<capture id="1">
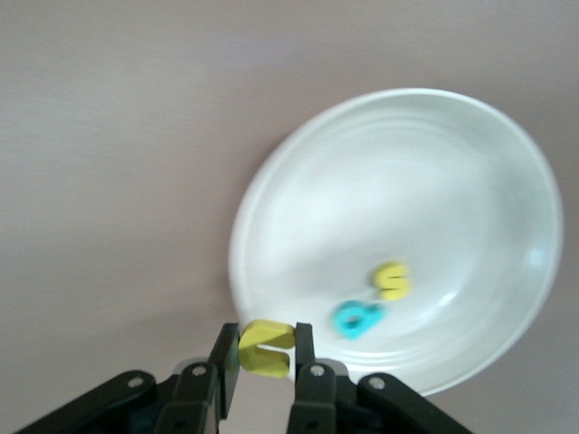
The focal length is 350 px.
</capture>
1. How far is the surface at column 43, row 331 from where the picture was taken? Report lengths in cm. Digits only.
22.8
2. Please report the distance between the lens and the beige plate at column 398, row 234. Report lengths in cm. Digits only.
22.2
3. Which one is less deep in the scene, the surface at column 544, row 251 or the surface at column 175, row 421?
surface at column 175, row 421
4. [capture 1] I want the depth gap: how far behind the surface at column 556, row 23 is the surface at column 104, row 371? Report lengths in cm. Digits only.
3.6
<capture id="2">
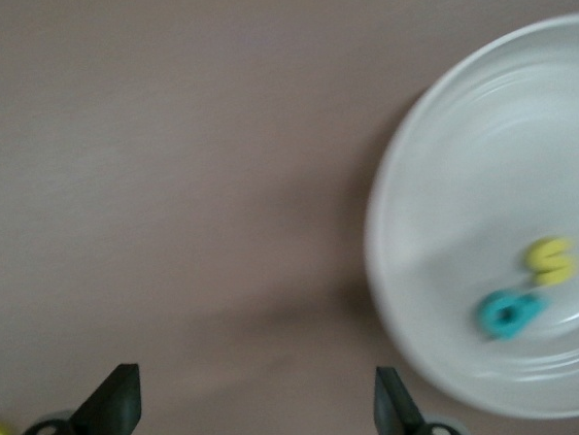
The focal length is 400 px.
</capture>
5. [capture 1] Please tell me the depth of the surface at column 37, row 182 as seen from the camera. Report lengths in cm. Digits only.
20.5
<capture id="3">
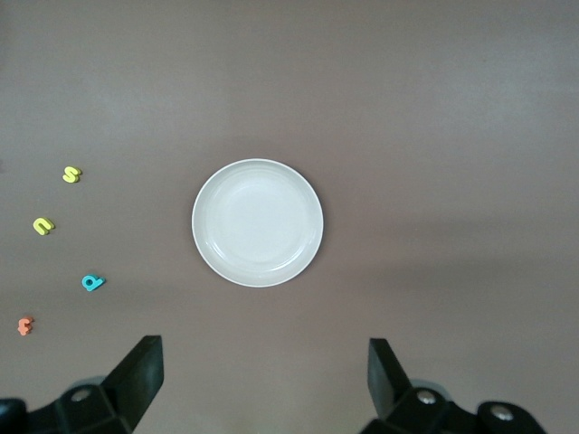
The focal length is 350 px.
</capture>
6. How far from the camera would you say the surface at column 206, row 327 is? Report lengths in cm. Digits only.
58.9
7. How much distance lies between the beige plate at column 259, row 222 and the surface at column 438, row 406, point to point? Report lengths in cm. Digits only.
46.0
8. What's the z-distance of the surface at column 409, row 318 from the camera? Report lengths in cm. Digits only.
57.9
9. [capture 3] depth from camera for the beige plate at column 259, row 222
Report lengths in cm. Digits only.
54.8
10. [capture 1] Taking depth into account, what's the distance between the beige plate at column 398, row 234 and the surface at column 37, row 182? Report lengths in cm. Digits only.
22.1
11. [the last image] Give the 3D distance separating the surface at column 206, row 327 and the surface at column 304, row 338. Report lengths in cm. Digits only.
16.5
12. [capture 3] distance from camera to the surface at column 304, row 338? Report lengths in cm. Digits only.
58.8
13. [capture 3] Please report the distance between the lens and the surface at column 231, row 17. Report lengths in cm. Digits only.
49.8
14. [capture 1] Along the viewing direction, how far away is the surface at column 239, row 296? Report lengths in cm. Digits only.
20.6
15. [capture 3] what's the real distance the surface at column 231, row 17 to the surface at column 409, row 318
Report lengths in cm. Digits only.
54.0
